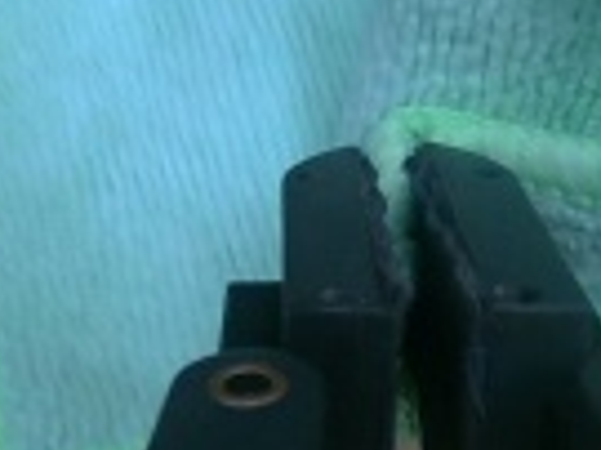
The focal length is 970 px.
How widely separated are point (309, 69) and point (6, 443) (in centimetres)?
6.5

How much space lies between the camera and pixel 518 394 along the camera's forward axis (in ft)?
0.247

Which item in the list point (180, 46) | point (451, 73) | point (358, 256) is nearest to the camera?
point (358, 256)

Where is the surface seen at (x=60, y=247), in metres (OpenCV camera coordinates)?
(-0.032, 0.003, 0.129)

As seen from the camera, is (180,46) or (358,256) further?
(180,46)

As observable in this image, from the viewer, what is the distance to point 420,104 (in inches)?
4.42

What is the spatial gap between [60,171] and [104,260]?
0.063ft

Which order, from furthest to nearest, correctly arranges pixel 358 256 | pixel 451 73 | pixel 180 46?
pixel 180 46 → pixel 451 73 → pixel 358 256

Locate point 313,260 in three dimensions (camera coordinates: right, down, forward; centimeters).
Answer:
(0.1, 0.3, 8.3)

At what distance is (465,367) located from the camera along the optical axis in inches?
3.05

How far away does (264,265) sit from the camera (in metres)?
0.120

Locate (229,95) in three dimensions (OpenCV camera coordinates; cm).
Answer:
(-1.0, -1.9, 14.0)

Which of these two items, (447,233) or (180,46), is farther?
(180,46)

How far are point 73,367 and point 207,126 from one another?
0.129 feet

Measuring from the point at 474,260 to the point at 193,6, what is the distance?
8.6 centimetres

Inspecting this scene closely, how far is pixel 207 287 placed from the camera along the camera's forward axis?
12.1cm

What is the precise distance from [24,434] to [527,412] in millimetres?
64

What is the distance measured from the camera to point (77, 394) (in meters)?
0.115

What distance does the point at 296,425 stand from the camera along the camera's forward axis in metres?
0.068

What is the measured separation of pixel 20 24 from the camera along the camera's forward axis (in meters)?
0.159

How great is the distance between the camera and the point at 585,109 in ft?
0.361

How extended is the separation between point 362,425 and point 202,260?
0.050 meters
